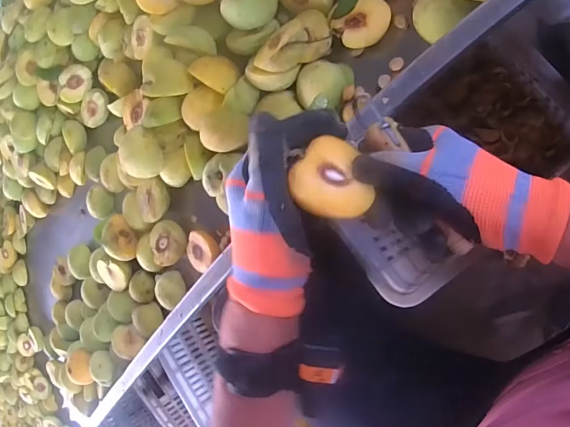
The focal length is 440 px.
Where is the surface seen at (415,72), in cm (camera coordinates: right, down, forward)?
(10.4, -12.1, 34.6)

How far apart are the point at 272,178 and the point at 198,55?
0.854 ft

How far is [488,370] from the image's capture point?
0.38m

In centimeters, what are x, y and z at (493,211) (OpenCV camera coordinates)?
(13.0, -0.3, 25.5)

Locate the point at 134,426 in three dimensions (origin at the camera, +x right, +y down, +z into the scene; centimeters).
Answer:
(-50.2, 63.3, 121.1)

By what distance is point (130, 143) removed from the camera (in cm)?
51.0

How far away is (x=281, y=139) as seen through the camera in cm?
29.4

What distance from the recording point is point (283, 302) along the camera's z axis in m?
0.32

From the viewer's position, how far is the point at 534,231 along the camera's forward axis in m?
0.25

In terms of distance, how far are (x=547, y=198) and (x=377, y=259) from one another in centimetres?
38.1

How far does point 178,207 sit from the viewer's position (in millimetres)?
619

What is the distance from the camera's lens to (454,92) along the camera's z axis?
692 mm

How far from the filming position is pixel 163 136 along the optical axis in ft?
1.72

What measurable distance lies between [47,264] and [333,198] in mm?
824

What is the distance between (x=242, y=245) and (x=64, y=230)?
0.65 metres

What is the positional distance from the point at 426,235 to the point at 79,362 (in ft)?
2.27

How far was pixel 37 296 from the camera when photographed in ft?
3.15
